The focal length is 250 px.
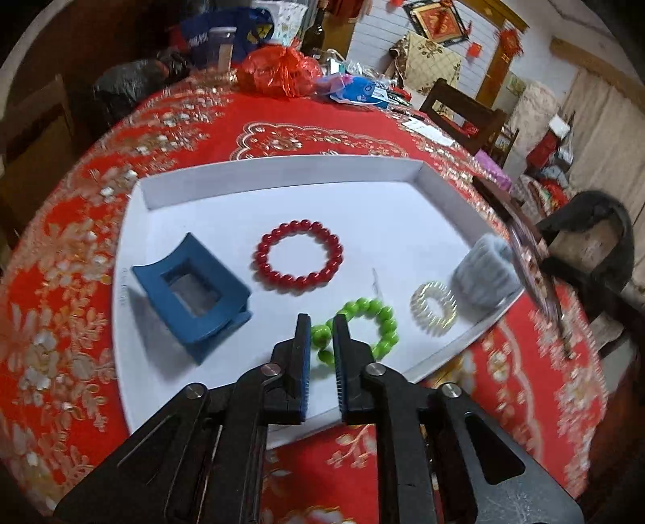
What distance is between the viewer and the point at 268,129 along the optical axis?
33.7cm

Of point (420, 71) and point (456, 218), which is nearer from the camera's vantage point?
point (456, 218)

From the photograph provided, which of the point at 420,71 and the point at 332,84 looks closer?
the point at 332,84

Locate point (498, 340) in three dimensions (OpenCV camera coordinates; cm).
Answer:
(16.7, 7.1, 17.9)

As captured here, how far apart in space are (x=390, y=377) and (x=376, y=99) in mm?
736

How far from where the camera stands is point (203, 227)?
0.189 metres

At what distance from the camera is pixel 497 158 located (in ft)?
8.003

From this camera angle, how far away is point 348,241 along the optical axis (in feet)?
0.691

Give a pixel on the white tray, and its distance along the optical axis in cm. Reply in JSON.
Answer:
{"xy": [282, 169], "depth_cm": 22.9}

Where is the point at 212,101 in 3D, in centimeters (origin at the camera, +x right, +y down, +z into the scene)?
(-22.4, -34.3, 40.6)

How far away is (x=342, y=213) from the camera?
23.4cm

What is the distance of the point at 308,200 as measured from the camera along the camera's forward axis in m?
0.235

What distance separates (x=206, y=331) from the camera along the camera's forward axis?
11.4 cm

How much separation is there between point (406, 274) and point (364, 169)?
0.138m

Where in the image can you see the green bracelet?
[363, 323]

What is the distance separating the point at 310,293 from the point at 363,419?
0.362 feet

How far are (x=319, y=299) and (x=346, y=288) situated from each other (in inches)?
0.91

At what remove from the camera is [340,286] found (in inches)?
7.06

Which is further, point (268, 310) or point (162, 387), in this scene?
point (268, 310)
